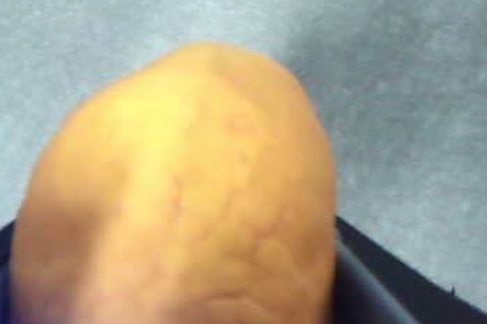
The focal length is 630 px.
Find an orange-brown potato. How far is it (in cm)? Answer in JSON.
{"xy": [174, 246], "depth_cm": 8.1}
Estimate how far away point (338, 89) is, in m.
0.249
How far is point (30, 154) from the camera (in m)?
0.258
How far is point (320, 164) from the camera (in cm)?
10.6
